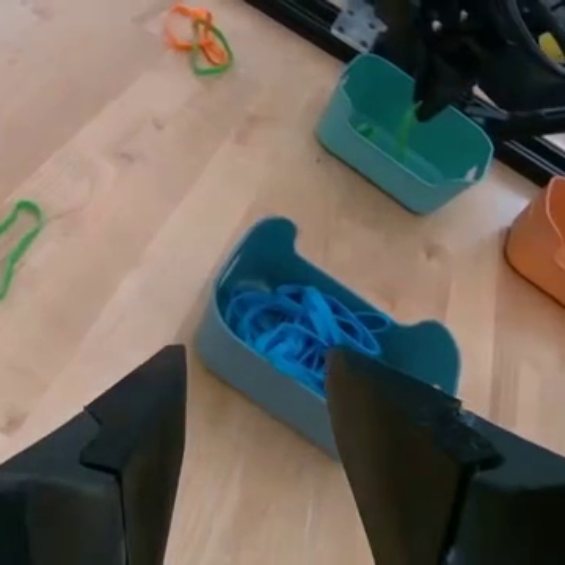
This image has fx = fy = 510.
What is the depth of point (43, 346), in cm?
29.0
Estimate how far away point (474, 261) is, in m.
0.47
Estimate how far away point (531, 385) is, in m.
0.41
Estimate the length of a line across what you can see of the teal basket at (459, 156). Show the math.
Real span ≈ 14.3 cm
Opposite edges: (336, 89), (469, 186)
Span in the image = √((469 − 336)² + (186 − 89)²) = 165 px
